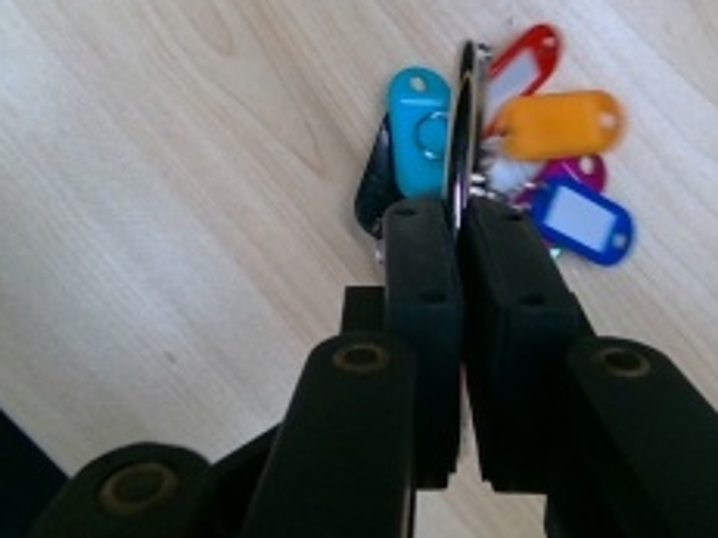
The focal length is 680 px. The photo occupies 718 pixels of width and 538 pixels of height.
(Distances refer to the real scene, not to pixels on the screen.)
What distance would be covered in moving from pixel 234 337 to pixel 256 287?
0.02 metres

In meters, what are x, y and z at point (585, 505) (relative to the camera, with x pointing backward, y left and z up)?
(-0.070, -0.024, -0.024)

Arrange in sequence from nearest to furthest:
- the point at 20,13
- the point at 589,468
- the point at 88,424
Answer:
the point at 589,468 < the point at 20,13 < the point at 88,424

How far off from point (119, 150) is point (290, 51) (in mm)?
64

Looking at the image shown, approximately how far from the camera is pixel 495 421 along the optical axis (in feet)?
0.27

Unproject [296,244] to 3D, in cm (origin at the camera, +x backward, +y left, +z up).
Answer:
(-22.9, 2.0, 0.9)

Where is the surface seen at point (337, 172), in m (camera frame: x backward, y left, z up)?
(-0.225, 0.007, 0.032)

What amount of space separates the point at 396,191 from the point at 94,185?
0.320ft

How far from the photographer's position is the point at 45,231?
8.80 inches

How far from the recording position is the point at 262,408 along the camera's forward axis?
9.46 inches

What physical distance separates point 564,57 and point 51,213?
17.7cm

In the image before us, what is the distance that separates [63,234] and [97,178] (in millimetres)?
22

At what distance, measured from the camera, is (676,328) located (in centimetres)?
24.4

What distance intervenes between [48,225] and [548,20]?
0.584 ft

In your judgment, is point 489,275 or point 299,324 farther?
point 299,324

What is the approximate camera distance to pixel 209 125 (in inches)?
8.65

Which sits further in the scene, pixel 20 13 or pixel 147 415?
pixel 147 415

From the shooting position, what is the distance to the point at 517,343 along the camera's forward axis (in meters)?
0.08

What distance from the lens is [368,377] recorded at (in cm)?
7.2

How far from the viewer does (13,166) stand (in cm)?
21.9

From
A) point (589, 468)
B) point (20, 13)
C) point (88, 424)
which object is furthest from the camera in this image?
point (88, 424)

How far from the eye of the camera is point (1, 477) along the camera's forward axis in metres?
0.24

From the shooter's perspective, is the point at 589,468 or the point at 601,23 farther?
the point at 601,23
